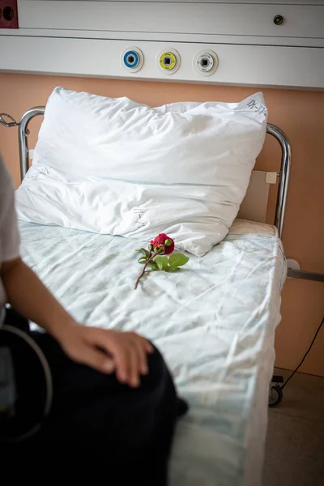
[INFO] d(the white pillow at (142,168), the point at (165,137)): 0.12 metres
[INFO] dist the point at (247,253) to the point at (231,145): 0.36 metres
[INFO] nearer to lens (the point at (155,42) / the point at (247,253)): the point at (247,253)
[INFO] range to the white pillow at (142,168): 2.20 metres
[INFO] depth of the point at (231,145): 2.17 metres
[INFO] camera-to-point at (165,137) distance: 2.16 metres
